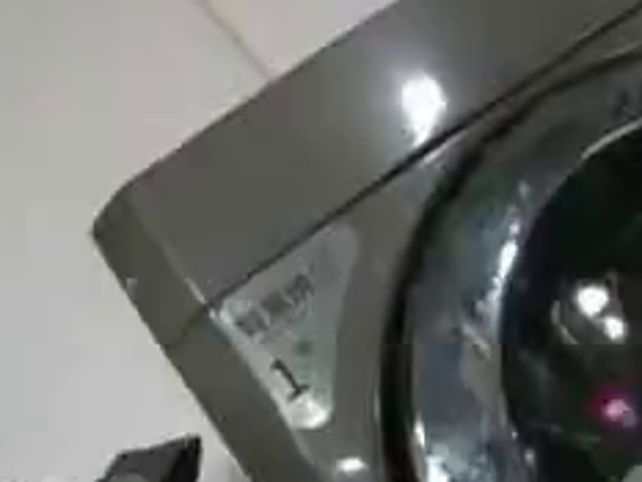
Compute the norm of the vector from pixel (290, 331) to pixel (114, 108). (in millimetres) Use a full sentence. The 3D distance between pixel (290, 331) and pixel (114, 108) comes to 1149mm.
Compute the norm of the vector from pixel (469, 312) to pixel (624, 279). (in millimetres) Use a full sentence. The 3D distance between pixel (469, 312) and pixel (624, 279) comes to 141mm.
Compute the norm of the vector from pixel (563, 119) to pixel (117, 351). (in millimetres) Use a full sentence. The 3D distance between pixel (563, 119) and pixel (117, 351) comes to 1015mm.
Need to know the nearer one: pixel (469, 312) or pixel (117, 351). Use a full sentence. Of pixel (469, 312) and pixel (117, 351), the camera is closer to pixel (469, 312).
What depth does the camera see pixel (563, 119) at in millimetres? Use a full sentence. The photo places pixel (563, 119) at a depth of 719mm.
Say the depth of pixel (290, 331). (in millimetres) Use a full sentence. Relative to the camera, pixel (290, 331) sits at a depth of 694mm.
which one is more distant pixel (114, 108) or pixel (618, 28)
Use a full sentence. When pixel (114, 108) and pixel (618, 28) are compared by camera distance, the farther is pixel (114, 108).
